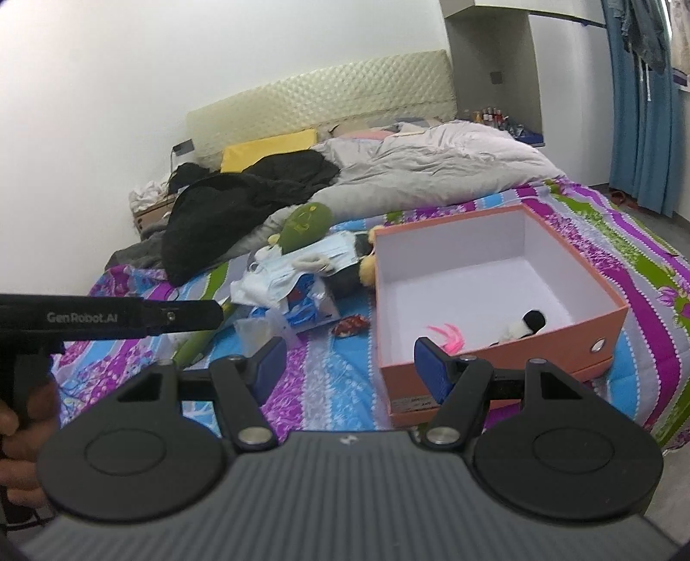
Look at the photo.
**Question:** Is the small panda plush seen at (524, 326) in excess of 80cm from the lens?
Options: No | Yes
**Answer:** No

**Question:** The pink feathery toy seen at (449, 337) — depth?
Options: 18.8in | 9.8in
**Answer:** 18.8in

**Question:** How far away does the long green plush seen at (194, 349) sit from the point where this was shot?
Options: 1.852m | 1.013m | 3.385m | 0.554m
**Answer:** 0.554m

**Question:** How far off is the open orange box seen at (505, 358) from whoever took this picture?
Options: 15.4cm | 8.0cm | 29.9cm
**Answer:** 29.9cm

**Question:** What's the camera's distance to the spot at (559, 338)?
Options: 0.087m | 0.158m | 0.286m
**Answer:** 0.286m

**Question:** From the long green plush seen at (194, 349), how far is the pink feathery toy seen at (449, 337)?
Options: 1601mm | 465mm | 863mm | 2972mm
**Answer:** 465mm

